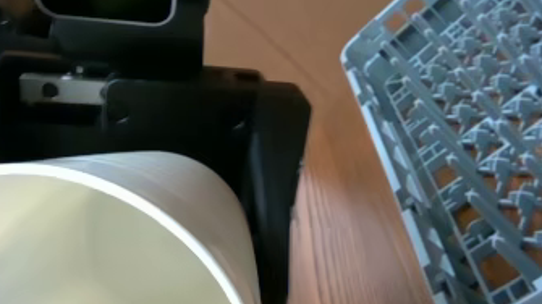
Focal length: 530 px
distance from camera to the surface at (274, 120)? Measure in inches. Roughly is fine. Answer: 7 inches
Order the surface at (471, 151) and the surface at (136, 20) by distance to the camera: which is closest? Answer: the surface at (136, 20)
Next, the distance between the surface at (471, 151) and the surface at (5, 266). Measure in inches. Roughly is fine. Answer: 22 inches
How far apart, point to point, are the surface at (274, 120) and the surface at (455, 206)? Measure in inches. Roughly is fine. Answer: 17 inches
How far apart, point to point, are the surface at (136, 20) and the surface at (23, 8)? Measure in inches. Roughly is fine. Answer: 4 inches
